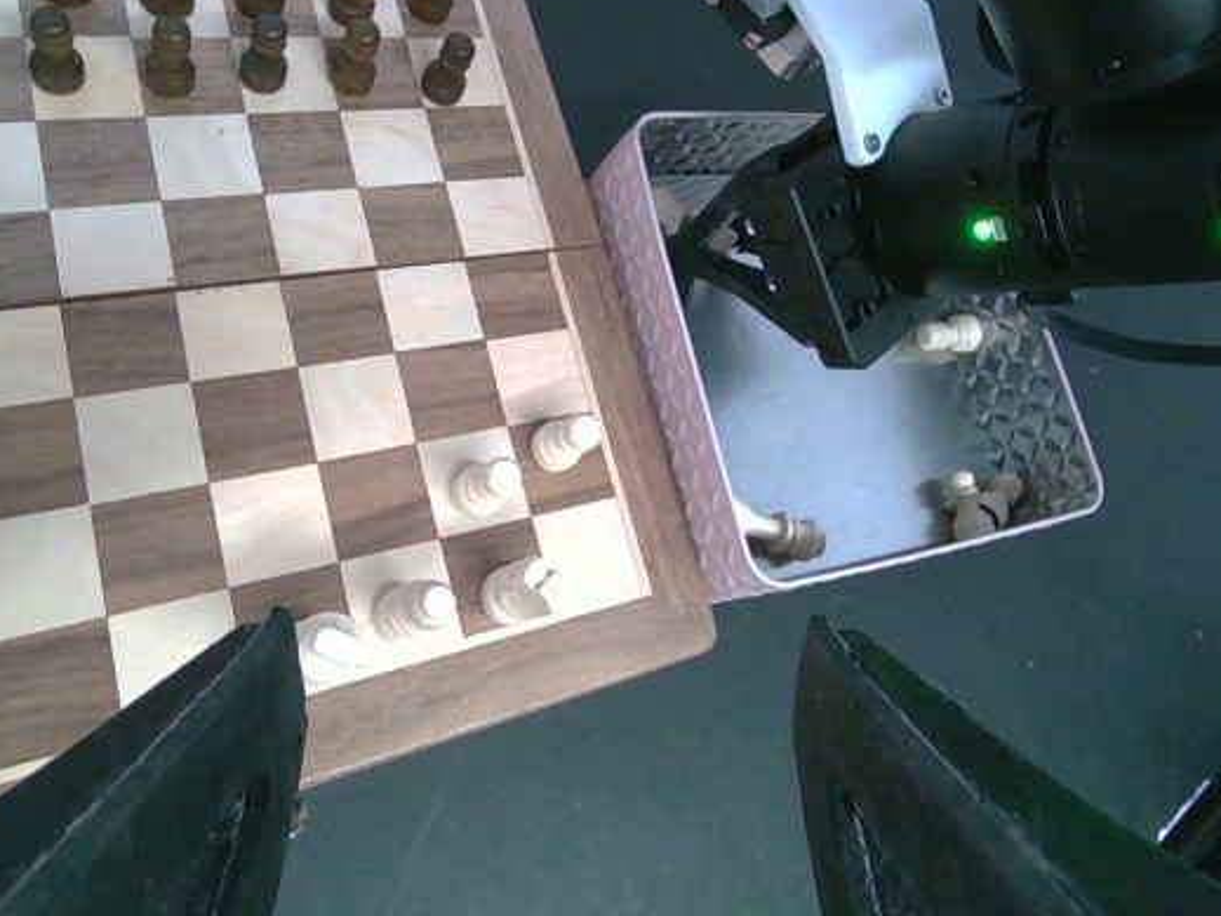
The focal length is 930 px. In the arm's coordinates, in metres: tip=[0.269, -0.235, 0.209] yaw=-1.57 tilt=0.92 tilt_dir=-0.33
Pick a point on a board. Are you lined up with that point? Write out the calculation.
Board: pixel (175, 415)
Going straight down, the gripper lands at: (299, 718)
Gap right in the picture ~ -0.043 m
Gap up in the picture ~ 0.078 m
Picture right, in the arm's axes = (cos(yaw), sin(yaw)) = (cos(-1.57), sin(-1.57)) = (0.001, -1.000)
Picture up, in the arm's axes = (-sin(yaw), cos(yaw)) = (1.000, 0.001)
Move = gap right * picture right + gap up * picture up = -0.043 * (0.001, -1.000) + 0.078 * (1.000, 0.001) = (0.078, 0.043) m
New position = tip + move = (0.269, -0.235) + (0.078, 0.043) = (0.347, -0.192) m
Distance to move = sqrt(0.078**2 + 0.043**2) = 0.089 m
Lined up (within 0.02 m)? 0.089 >= 0.02, so no
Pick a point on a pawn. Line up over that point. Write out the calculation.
Pawn: pixel (445, 69)
Going straight down, the gripper lands at: (299, 718)
Gap right in the picture ~ 0.023 m
Gap up in the picture ~ 0.207 m
Picture right, in the arm's axes = (cos(yaw), sin(yaw)) = (cos(-1.57), sin(-1.57)) = (0.001, -1.000)
Picture up, in the arm's axes = (-sin(yaw), cos(yaw)) = (1.000, 0.001)
Move = gap right * picture right + gap up * picture up = 0.023 * (0.001, -1.000) + 0.207 * (1.000, 0.001) = (0.207, -0.023) m
New position = tip + move = (0.269, -0.235) + (0.207, -0.023) = (0.476, -0.258) m
Distance to move = sqrt(0.207**2 + (-0.023)**2) = 0.208 m
Lined up before moving (within 0.02 m)? 0.208 >= 0.02, so no
